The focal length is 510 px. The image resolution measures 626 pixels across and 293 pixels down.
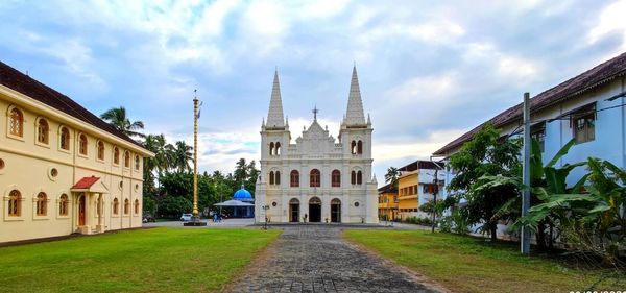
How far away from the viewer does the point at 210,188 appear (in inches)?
2697

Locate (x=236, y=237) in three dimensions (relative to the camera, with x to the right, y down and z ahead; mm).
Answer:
(-3650, 4320, 24344)

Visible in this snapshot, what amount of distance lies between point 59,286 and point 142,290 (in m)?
1.58

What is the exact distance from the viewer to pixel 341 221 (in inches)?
2111

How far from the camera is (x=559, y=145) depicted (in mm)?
18250

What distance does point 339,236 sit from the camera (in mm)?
27875

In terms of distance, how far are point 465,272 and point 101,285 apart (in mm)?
7486

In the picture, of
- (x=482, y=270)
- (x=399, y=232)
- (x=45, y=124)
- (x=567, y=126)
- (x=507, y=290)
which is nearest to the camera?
(x=507, y=290)

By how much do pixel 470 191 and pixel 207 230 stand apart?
16.9 meters

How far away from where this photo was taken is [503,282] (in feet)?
32.7

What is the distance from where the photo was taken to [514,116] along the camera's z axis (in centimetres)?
2166

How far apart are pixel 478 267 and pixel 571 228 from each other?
646 centimetres

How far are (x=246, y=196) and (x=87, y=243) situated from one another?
197 feet

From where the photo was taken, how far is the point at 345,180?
178 feet

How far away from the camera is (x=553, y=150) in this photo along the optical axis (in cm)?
1878

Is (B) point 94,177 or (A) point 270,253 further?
(B) point 94,177

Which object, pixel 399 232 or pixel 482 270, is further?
pixel 399 232

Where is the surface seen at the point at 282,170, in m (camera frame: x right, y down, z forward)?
(-3.31, 2.58, 55.03)

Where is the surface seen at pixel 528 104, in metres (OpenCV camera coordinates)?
(6.54, -1.27, 15.52)

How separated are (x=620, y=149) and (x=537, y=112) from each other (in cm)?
542

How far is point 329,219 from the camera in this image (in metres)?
53.9

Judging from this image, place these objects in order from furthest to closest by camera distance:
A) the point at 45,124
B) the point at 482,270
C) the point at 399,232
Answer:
the point at 399,232, the point at 45,124, the point at 482,270

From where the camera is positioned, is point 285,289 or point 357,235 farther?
point 357,235
